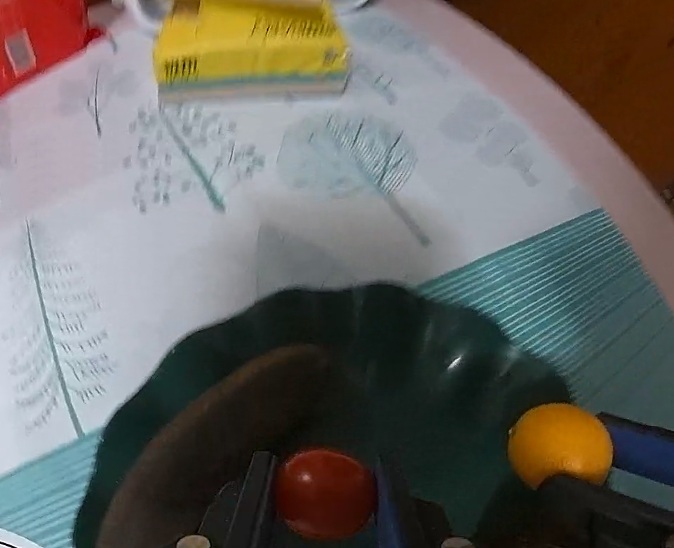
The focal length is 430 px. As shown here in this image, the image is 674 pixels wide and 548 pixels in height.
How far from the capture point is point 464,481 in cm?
16.9

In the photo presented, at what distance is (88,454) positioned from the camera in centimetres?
15.9

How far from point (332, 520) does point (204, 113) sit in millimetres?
277

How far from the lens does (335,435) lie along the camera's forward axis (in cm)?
17.3

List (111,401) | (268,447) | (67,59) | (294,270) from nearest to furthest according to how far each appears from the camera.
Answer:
(268,447)
(111,401)
(294,270)
(67,59)

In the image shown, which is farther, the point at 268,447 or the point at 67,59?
the point at 67,59

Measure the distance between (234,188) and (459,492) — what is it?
20.3 centimetres

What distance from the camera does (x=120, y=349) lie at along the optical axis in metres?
0.188

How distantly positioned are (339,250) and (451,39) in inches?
12.70

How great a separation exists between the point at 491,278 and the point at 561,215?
96mm

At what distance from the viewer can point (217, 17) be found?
255 millimetres

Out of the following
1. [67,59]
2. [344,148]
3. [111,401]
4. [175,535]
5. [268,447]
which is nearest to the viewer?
[175,535]

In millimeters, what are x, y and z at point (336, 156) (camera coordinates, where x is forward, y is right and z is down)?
(273, 0, -76)

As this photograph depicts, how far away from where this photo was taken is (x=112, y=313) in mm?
197

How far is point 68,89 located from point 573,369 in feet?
1.415

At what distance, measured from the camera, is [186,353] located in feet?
0.533

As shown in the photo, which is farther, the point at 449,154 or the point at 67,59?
the point at 67,59

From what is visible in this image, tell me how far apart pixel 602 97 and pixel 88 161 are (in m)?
1.761

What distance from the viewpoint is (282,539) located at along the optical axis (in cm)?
14.7

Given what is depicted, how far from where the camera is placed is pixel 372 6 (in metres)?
0.427

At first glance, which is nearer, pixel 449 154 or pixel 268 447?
pixel 268 447

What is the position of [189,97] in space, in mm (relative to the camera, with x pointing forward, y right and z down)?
(283, -104, -132)

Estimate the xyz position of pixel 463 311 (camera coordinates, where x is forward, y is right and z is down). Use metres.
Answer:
(0.193, 0.058, 0.016)
